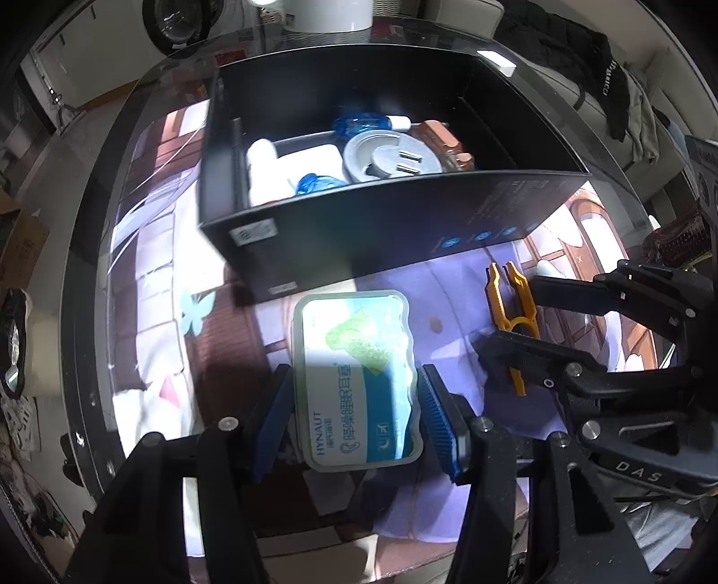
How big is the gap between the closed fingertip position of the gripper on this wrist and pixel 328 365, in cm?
1.7

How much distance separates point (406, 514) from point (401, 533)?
13mm

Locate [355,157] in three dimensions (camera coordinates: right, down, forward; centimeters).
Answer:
(-0.1, -7.9, 14.1)

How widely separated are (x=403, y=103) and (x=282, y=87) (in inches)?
3.58

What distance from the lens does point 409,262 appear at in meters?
0.145

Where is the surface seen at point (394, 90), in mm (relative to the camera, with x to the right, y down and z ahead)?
(26, -147, 153)

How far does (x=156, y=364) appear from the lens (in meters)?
0.119

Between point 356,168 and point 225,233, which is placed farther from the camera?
point 356,168

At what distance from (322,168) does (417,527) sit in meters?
0.210

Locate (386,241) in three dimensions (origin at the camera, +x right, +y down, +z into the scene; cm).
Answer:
(1.2, -2.4, 11.2)

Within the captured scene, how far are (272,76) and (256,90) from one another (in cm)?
1.3

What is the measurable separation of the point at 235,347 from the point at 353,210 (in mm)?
91

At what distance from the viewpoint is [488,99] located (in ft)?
0.441

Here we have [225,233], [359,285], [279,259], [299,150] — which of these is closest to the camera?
[225,233]

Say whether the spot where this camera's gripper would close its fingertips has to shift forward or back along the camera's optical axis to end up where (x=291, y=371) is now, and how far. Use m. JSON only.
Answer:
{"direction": "back", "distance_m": 0.019}

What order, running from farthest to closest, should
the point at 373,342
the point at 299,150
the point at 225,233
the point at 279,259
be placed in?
the point at 299,150, the point at 373,342, the point at 279,259, the point at 225,233

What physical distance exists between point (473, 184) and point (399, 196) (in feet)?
0.093

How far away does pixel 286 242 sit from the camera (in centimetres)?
9.0

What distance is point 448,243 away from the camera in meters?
0.134

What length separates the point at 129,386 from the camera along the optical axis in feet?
0.371

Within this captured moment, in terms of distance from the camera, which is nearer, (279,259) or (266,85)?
(279,259)

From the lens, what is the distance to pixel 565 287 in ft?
0.391

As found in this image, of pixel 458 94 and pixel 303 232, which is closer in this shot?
pixel 303 232

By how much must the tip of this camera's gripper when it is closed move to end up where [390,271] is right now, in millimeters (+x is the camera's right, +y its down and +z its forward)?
(18, -49, 15)

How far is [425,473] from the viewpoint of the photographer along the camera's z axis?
11.6 cm

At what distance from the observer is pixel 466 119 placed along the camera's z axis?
16.2 cm

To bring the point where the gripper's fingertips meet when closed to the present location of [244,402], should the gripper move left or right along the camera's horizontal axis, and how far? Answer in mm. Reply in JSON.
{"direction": "left", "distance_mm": 55}
